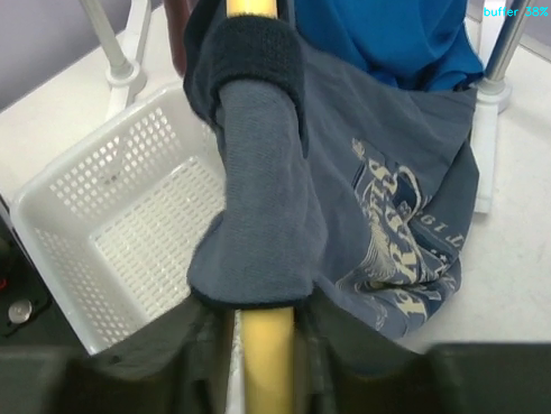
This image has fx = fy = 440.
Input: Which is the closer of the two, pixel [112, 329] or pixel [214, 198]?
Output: Pixel [112, 329], by the look of it.
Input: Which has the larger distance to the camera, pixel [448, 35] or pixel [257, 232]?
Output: Pixel [448, 35] is the farther one.
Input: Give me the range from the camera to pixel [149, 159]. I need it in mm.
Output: That's 568mm.
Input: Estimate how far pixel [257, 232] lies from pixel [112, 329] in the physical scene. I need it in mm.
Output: I get 404mm.
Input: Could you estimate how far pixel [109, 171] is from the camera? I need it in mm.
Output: 541mm, roughly.
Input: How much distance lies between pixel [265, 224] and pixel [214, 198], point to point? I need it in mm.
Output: roughly 482mm
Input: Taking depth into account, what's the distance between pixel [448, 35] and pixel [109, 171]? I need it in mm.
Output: ~432mm
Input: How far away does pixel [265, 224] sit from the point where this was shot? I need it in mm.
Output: About 98mm from the camera.
